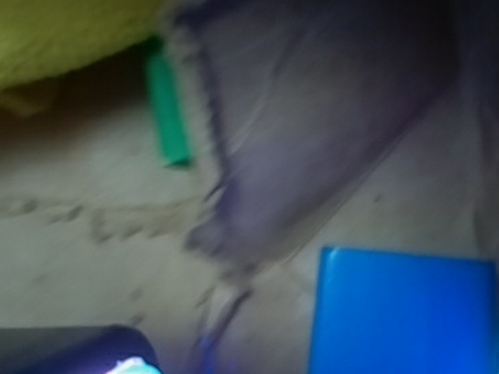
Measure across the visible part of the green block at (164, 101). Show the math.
Physical span ≈ 2.5 cm
Opposite edges: (151, 40), (179, 166)
Span in pixels = √((179 − 151)² + (166 − 40)²) = 129 px
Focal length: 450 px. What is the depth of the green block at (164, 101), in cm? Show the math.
Distance from the camera = focal length × physical span / span in pixels = 450 × 2.5 / 129 = 8.7 cm
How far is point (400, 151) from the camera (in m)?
0.093
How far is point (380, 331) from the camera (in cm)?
7.4
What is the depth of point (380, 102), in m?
0.088
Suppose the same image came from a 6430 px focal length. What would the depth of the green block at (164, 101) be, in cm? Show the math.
Distance from the camera = focal length × physical span / span in pixels = 6430 × 2.5 / 129 = 124.6 cm
